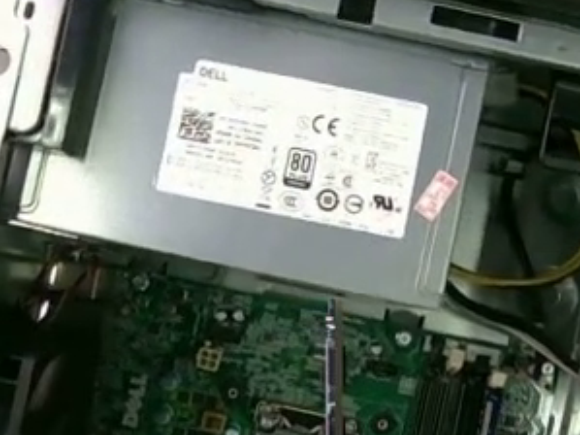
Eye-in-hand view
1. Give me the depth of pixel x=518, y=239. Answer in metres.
0.385 m
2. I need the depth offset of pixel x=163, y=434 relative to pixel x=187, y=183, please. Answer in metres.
0.131 m
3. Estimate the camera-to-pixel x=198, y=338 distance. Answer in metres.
0.374 m
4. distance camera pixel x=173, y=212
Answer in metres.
0.237 m
